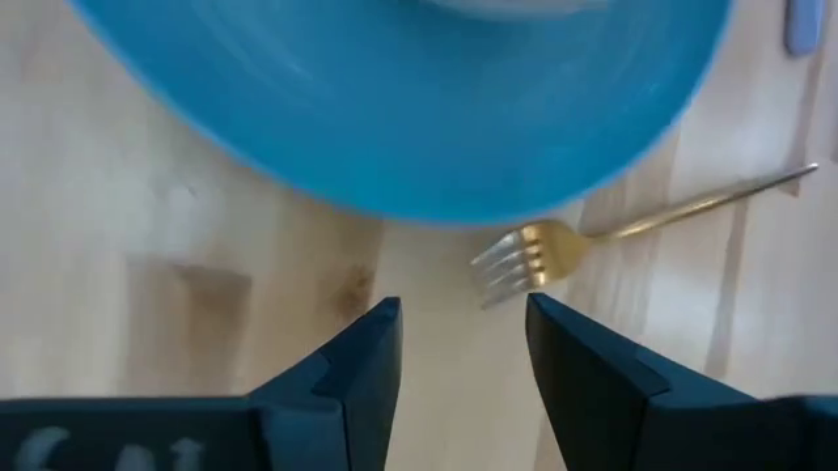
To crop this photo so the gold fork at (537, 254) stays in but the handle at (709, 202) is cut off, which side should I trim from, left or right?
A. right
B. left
A
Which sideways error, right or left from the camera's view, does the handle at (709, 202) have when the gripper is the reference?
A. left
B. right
B
